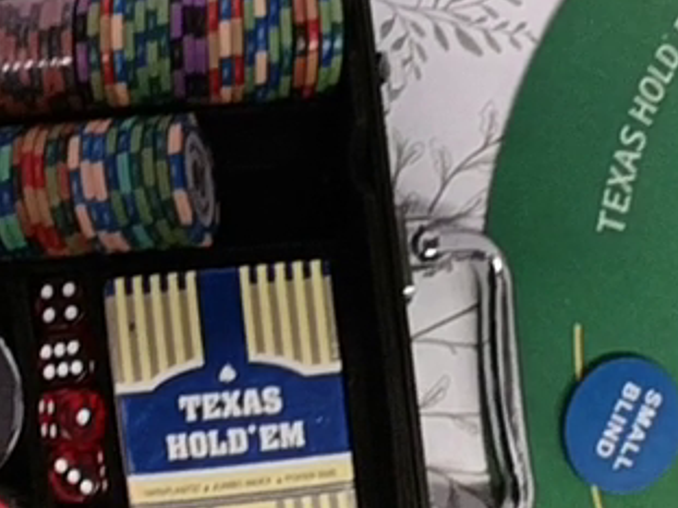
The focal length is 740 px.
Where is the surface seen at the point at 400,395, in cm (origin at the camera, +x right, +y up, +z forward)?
(1.7, -3.9, 20.3)

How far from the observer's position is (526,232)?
9.95 inches

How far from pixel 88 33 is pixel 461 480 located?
18.3cm

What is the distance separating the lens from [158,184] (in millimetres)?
197

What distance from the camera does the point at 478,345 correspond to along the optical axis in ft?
0.807

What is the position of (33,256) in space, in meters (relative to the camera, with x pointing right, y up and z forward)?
(-0.089, -0.001, 0.204)

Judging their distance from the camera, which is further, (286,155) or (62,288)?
(286,155)

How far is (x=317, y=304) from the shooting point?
0.211 m

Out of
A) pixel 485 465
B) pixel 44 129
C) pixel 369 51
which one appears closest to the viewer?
pixel 44 129

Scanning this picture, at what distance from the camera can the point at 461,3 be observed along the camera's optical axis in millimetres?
264

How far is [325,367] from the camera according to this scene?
210mm

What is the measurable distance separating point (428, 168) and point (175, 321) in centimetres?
10.2

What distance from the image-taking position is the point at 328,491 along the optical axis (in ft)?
0.680

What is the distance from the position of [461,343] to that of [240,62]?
11.6 cm

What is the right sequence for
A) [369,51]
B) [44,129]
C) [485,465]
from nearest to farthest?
1. [44,129]
2. [369,51]
3. [485,465]

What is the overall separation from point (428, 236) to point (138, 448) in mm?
107

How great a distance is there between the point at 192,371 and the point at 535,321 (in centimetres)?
11.7

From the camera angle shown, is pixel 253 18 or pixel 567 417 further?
pixel 567 417

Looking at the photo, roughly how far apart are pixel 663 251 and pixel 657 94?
0.063m

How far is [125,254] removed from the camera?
0.212m

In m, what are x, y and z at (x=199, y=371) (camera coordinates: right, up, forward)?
(-0.039, -0.033, 0.206)

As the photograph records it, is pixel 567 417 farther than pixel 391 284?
Yes

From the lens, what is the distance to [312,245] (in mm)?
217
